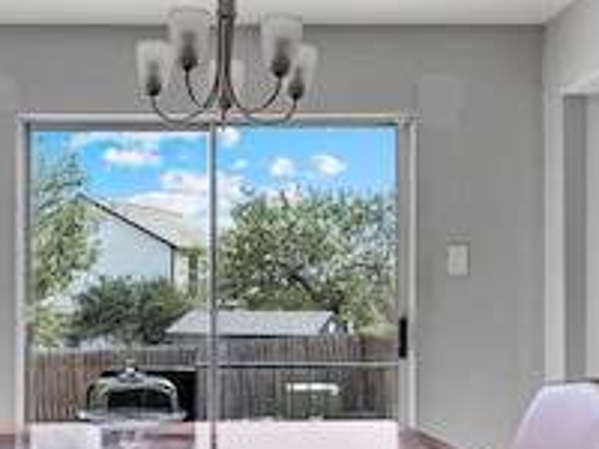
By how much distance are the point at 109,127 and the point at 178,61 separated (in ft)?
5.66

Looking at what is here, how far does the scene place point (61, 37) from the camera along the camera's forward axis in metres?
3.64

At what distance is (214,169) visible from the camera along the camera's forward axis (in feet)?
12.3

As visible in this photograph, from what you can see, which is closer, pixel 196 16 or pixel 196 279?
pixel 196 16

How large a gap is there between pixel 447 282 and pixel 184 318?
1196mm

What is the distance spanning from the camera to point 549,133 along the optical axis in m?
3.83

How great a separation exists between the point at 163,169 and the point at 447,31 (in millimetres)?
1414

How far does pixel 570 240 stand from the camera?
368 cm

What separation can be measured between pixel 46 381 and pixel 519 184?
2.32 meters

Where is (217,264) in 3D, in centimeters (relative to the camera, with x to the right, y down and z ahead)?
(-39, 19, 373)

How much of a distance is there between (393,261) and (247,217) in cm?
70

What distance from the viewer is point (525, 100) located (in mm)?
3877

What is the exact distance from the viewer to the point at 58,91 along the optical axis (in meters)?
3.63

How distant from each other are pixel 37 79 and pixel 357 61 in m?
1.43

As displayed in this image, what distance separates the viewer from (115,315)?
12.1 ft

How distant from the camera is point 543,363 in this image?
3.77 m

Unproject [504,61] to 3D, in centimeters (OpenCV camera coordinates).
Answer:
(89, -72, 387)

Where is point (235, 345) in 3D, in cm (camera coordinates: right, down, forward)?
(-31, 56, 373)

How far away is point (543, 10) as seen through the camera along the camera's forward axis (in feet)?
12.1

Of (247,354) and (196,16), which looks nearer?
(196,16)

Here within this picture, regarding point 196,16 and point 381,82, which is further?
point 381,82
